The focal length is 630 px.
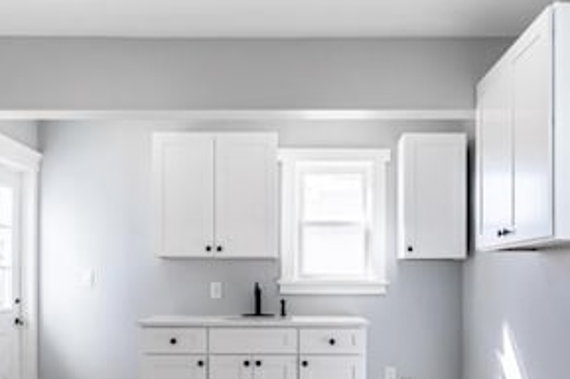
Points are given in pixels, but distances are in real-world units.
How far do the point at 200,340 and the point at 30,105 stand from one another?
68.3 inches

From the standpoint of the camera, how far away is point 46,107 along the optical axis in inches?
138

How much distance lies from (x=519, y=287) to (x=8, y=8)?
3.00m

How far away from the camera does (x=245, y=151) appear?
15.0ft

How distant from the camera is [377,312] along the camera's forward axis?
4668 millimetres

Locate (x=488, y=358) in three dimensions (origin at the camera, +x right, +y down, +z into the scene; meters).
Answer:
(1.34, 1.11, 4.00)

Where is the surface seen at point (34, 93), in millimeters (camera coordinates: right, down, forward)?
(-1351, -498, 3518)

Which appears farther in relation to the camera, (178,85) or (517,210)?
(178,85)

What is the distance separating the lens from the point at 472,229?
14.9ft

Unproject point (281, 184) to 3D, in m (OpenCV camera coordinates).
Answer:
(-0.03, -0.02, 4.76)

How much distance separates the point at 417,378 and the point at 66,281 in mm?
2776

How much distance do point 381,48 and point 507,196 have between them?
3.95 ft

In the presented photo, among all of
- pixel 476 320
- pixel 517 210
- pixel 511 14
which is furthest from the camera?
pixel 476 320

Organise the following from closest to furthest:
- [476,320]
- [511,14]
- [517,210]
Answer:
1. [517,210]
2. [511,14]
3. [476,320]

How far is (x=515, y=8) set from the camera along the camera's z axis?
3216 mm

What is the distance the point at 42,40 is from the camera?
3.57 metres

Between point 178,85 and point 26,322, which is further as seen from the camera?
point 26,322

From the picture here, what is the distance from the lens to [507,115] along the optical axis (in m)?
2.80

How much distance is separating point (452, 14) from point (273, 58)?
37.4 inches

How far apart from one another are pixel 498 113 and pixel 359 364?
6.23 feet

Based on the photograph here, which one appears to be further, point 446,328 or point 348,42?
point 446,328

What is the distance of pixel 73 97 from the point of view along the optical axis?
138 inches

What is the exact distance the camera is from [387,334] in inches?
183
